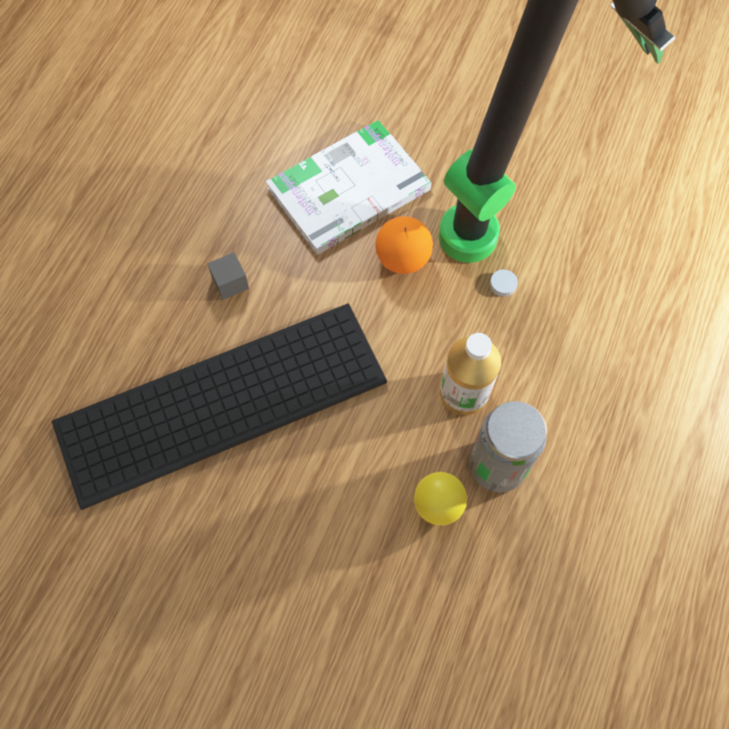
Input: From where the camera is, is the jar at [507, 446] the more distant one compared to the keyboard at [216, 404]?
Output: no
Input: i need the depth for the book at [348, 186]
(Unit: millimeters)
Output: about 1293 millimeters
Input: How far is the cap at [503, 283] from me, looking through this camera? (Unit: millimeters)
Output: about 1239 millimeters
Input: Camera-to-spot at [474, 157] range? (Unit: millimeters)
Output: about 1096 millimeters
